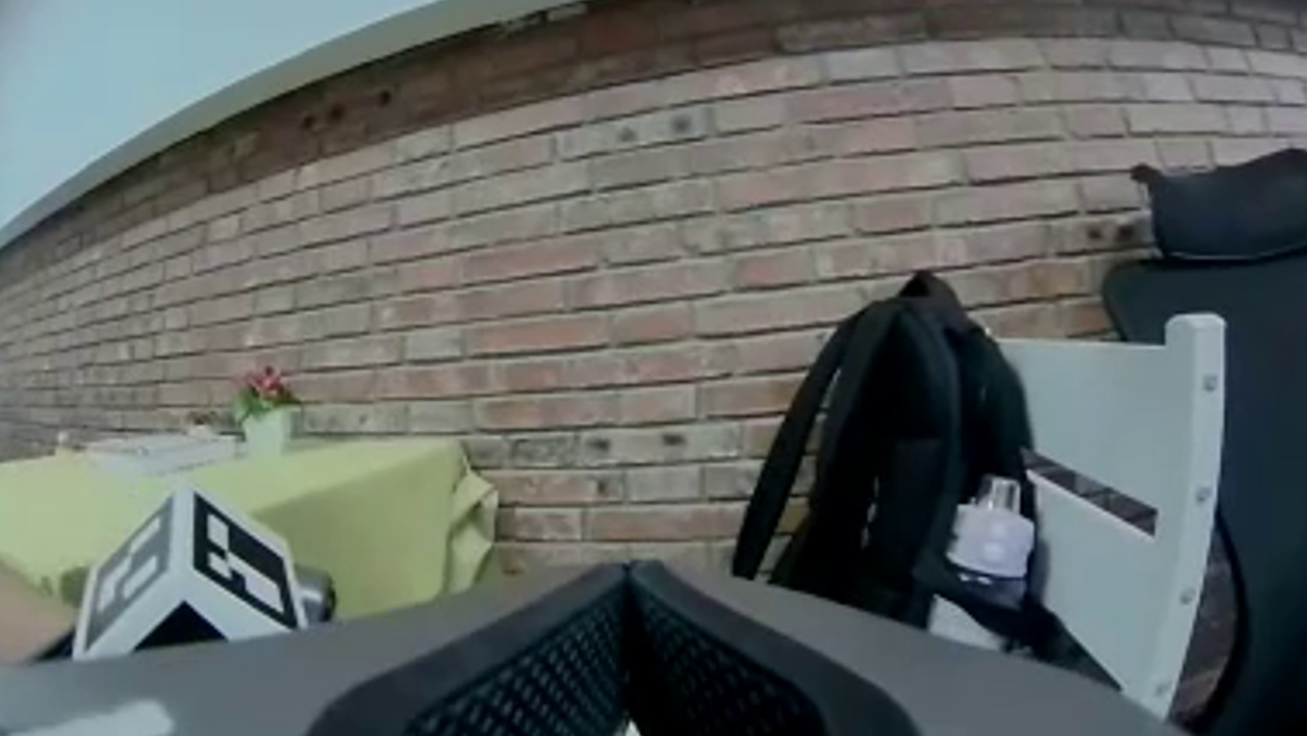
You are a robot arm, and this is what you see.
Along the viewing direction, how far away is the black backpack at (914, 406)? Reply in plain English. From the viewpoint of this photo, the black backpack at (914, 406) is 39.9 cm away.
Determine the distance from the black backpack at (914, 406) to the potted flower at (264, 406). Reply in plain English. Measured in 3D, the distance from the black backpack at (914, 406) to the potted flower at (264, 406) is 90.4 cm.
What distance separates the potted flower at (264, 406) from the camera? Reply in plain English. The potted flower at (264, 406) appears at a camera distance of 73.7 cm.
